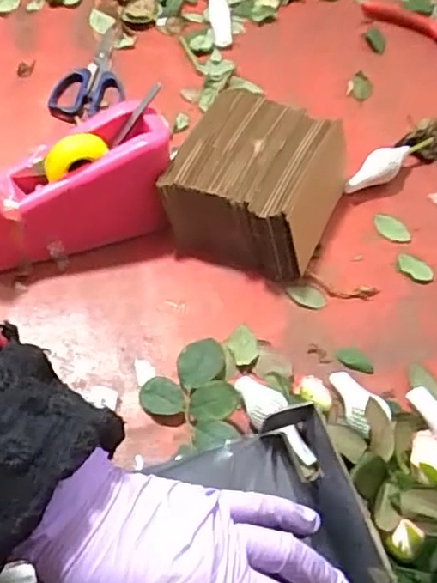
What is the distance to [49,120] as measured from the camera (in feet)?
2.356

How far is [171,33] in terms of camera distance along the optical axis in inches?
31.98

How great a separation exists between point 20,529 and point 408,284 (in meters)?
0.466

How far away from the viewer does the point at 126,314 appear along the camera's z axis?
585mm

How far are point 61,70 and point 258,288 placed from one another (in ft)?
1.204

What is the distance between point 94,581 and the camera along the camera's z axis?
10.58 inches

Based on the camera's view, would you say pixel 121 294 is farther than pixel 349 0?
No

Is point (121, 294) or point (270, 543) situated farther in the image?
point (121, 294)

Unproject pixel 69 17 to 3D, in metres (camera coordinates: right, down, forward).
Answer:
(-0.190, -0.347, 0.830)

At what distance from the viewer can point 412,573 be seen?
42.9 centimetres

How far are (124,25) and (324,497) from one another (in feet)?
2.169

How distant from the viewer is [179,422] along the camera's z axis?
1.719ft

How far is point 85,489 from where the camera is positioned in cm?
28.2

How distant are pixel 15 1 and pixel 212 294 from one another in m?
0.482

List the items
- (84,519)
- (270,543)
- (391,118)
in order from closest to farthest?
(84,519)
(270,543)
(391,118)

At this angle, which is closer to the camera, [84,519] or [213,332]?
[84,519]

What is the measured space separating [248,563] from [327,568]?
4.4cm

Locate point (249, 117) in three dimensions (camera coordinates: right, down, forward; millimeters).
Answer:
(29, -167, 629)

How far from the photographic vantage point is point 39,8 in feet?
2.661

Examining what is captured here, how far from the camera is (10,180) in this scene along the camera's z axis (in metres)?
0.564

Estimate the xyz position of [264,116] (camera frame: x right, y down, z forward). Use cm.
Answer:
(4.3, -16.8, 63.0)

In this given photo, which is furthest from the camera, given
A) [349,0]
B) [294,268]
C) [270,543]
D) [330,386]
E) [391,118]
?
[349,0]

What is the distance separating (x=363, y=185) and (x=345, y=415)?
0.261 metres
